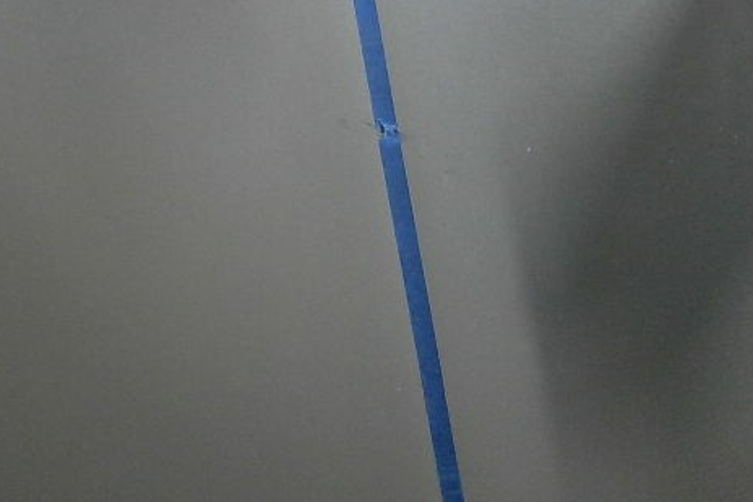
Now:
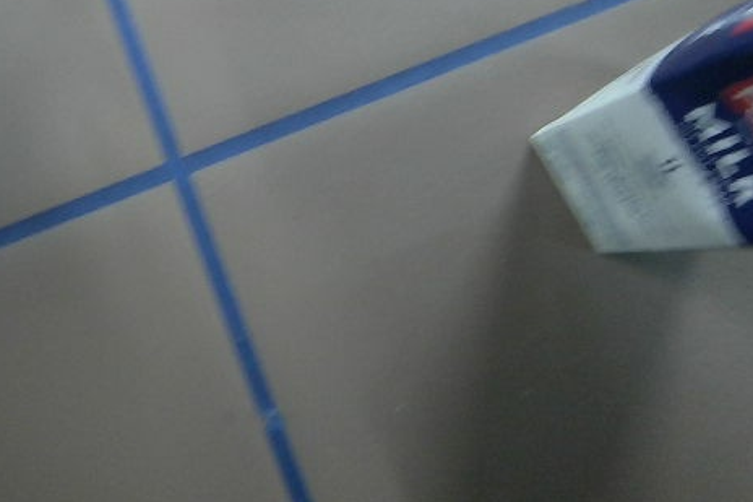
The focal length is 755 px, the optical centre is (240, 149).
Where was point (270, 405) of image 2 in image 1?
[391, 119]
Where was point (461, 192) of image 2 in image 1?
out of view
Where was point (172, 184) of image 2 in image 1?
out of view
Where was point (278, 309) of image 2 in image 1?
[420, 19]
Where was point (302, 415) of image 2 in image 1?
[423, 135]
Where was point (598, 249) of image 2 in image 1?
out of view
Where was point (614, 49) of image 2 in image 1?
out of view
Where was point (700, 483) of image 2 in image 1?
out of view
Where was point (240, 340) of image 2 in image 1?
[372, 44]
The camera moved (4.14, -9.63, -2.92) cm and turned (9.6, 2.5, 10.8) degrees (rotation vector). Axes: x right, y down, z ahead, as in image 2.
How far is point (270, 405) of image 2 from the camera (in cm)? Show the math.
In image 1: (391, 119)
Lens distortion: small
Corrected for the turn = (391, 119) rotated by (-9.6, -2.5, -10.8) degrees = (361, 220)
Shift in y = 220 - 405 = -185 px
Pixels from centre = 220 - 149 = 71 px
Depth = (focal length * move down - pixels from centre * move ahead) / shift = (755 * (-9.63) - 71 * (-2.92)) / (-185) = (-7270.65 - (-207.32)) / (-185) = -7063.33 / (-185) = 38.2 cm
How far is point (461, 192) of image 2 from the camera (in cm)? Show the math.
In image 1: out of view, so can't triangulate
Depth ~ 39.8 cm
